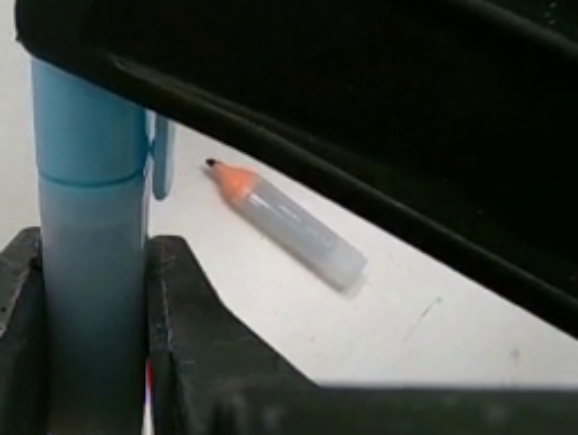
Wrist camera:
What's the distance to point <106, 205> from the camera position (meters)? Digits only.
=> 0.109
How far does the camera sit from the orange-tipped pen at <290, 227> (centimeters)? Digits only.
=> 48.8
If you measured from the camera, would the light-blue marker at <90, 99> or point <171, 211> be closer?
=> light-blue marker at <90, 99>
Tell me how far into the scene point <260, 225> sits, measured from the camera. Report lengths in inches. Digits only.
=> 19.2
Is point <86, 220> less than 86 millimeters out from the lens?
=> No.
